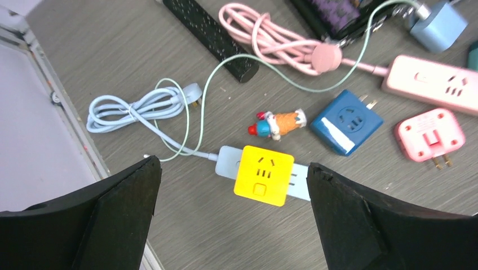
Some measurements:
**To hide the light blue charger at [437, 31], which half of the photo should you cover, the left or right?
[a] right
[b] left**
[a] right

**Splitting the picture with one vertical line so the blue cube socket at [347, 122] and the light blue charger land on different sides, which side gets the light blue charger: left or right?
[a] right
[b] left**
[a] right

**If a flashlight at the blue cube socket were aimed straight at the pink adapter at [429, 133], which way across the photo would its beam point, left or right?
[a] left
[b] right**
[b] right

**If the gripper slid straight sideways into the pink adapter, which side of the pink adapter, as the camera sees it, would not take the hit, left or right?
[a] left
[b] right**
[b] right

